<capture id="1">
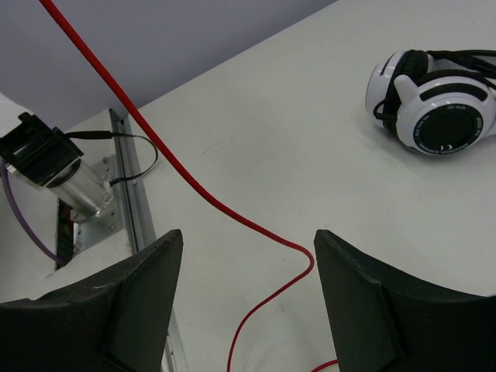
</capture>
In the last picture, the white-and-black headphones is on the right.
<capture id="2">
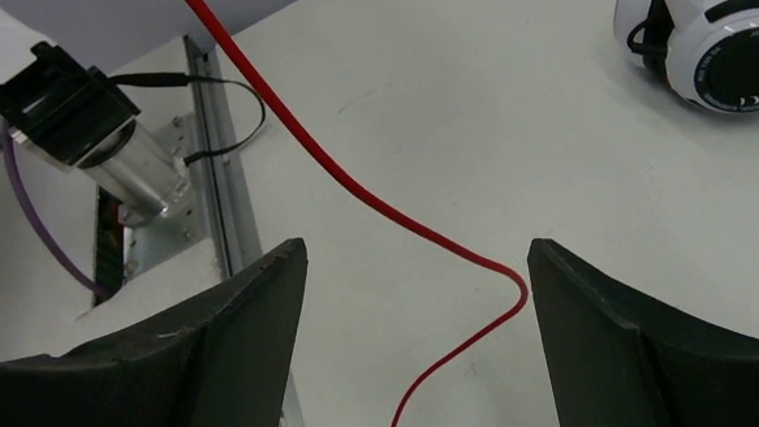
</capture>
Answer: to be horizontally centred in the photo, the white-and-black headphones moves left.
